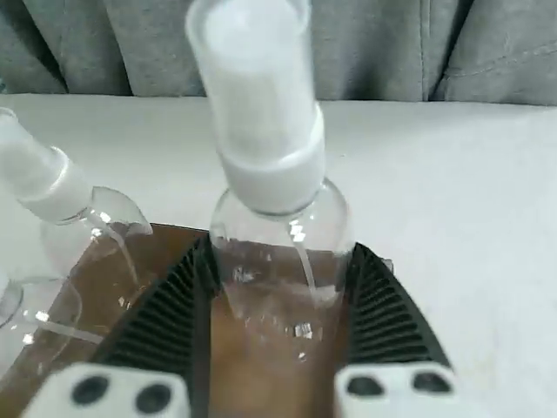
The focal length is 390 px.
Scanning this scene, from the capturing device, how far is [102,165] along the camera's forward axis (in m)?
0.339

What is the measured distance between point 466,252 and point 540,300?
4.9 cm

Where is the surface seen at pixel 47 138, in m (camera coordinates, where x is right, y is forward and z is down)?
(-0.226, 0.372, -0.067)

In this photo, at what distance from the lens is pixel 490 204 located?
28.5cm

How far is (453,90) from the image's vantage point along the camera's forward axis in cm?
34.6

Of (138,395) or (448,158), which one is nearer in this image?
(138,395)

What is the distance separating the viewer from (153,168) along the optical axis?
33.3 cm

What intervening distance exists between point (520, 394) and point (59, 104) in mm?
457

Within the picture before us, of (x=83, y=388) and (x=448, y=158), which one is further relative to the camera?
(x=448, y=158)

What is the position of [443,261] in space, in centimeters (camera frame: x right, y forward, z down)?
(10.2, 25.5, 3.4)

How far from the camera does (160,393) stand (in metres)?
0.072

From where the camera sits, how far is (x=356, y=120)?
0.357 meters

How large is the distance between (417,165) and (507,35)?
121mm

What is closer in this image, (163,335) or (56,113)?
(163,335)

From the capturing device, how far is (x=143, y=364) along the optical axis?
0.276 ft

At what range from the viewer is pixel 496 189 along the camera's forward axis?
29.5 centimetres

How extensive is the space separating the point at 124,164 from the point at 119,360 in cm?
28.4

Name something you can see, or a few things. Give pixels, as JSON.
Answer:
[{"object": "clear bottle", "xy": [279, 252]}]
